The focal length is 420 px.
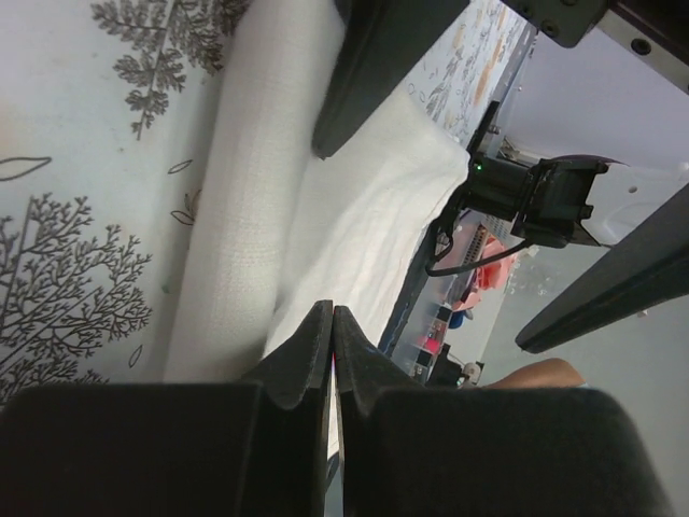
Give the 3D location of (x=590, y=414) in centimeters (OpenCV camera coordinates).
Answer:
(2.0, 1.2, 3.3)

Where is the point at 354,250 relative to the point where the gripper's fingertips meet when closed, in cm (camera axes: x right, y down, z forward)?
(1.1, -2.4, 6.0)

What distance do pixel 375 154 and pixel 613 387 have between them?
9.498 ft

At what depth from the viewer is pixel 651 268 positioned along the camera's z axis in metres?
0.09

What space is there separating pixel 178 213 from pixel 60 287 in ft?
0.10

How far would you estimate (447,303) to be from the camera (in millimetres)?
1015

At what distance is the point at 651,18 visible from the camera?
11.4 centimetres

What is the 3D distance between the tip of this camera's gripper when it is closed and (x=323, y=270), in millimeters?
36

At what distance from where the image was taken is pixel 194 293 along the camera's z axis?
0.10 metres

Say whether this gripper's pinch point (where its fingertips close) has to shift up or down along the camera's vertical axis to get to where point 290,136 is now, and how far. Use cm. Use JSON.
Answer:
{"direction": "up", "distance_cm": 5.0}

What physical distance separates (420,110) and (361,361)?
0.474ft

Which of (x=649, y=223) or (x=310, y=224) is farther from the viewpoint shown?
(x=310, y=224)

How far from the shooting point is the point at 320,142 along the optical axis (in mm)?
133

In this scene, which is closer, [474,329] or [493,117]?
[493,117]

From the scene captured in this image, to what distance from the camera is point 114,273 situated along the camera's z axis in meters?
0.09

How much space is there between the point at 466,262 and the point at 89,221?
1.10 metres

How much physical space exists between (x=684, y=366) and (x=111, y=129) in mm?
3212

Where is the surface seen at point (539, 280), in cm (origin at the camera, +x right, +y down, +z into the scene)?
(132.6, 11.8, 273.1)

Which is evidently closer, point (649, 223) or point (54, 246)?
point (54, 246)

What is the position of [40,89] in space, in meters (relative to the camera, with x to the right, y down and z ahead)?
(-0.044, -0.026, 0.062)

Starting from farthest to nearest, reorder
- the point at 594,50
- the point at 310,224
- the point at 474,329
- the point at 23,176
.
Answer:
the point at 474,329
the point at 594,50
the point at 310,224
the point at 23,176

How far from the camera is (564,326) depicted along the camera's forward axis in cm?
11.1

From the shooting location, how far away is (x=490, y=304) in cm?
244.6

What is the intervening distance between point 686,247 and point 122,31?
117 millimetres

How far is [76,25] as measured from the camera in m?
0.06

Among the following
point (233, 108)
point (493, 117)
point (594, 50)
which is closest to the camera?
point (233, 108)

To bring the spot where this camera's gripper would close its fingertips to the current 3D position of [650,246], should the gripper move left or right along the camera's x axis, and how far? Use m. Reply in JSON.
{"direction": "right", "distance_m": 0.079}
